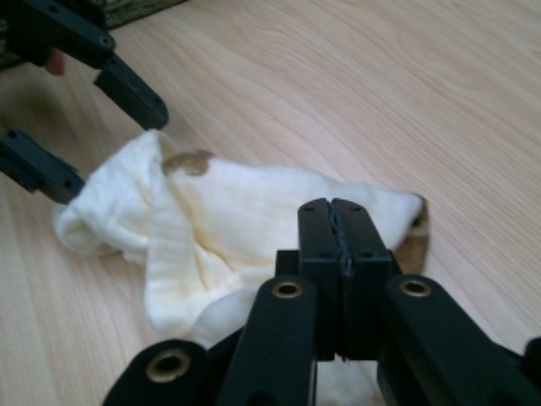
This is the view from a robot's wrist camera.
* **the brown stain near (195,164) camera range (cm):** 15
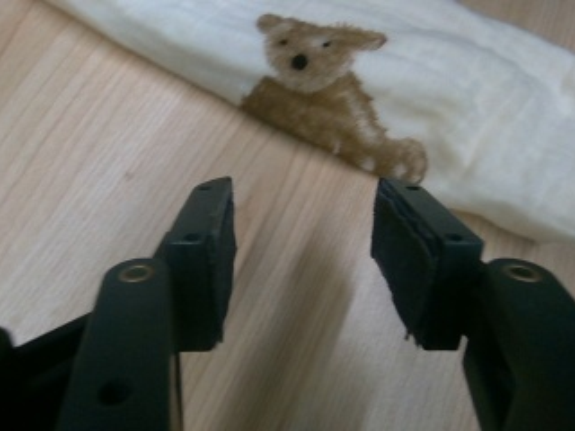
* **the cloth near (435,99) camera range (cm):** 12
